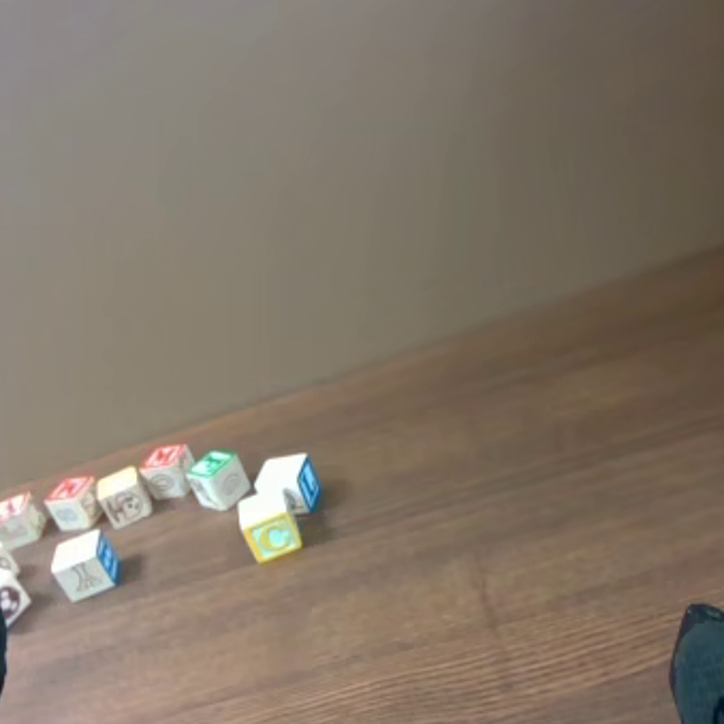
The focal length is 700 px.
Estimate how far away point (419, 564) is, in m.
0.381
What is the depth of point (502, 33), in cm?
53.5
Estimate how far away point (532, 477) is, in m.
0.417
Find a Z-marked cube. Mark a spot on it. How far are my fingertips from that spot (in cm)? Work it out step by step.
Where the fingertips would meet: at (338, 636), depth ≈ 9.5 cm
Z-marked cube: at (86, 569), depth ≈ 44.3 cm
Forward = object depth - fingertip depth = 44.3 - 9.5 = 34.8 cm
Right of the fingertips ≈ -16.2 cm
Down from the fingertips ≈ 8.5 cm
Total distance = √(forward² + right² + down²) = √(34.8² + (-16.2)² + 8.5²) = 39.3 cm
